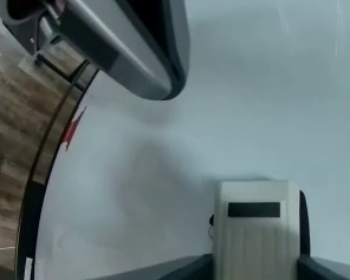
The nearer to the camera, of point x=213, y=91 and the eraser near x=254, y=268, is the eraser near x=254, y=268.
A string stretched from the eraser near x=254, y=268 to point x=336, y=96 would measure 6.3 inches.
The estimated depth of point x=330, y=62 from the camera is 5.3 inches.
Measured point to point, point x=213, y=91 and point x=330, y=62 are 5.5 inches apart.
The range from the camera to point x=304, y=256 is 2.5 inches.
